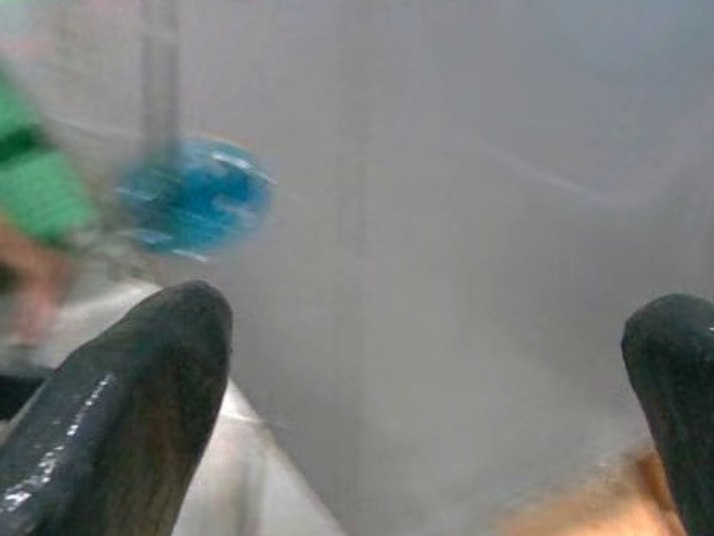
Compute the depth of the point at (642, 484) in camera coordinates. Give it in cm.
Answer: 85.2
Compute the depth of the point at (191, 314) in camera coordinates. Give it in cm.
Answer: 8.8
Compute the depth of the point at (131, 426) in camera coordinates. Give it in cm.
Answer: 6.8
Compute the depth of the point at (227, 522) in camera coordinates. Give it in cm.
Answer: 102.5
Compute the depth of the point at (117, 480) in camera coordinates. Give it in cm.
Answer: 6.5
